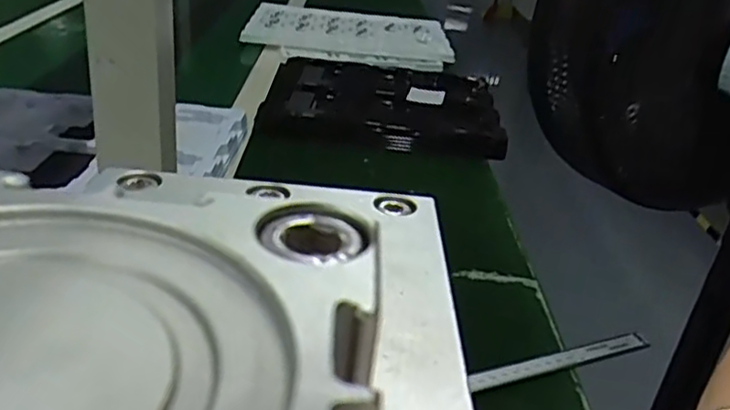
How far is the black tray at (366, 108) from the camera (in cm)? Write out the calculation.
Edge pixels: (258, 109), (507, 136)
Actual span ≈ 36.9 cm
Span in the image = sqrt((507 - 258)^2 + (136 - 109)^2) = 250 px
Focal length ≈ 670 px
Depth = focal length * actual span / span in the image = 670 * 36.9 / 250 = 98.9 cm
